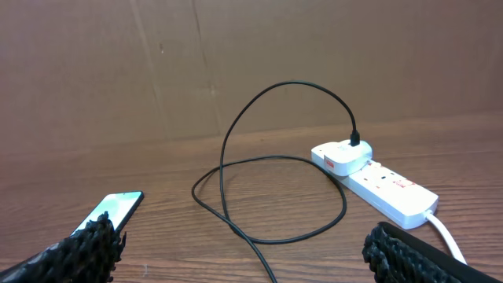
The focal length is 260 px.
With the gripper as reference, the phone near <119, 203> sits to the left.
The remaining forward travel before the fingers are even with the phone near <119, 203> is 27.7 centimetres.
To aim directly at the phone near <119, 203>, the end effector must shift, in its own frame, down.
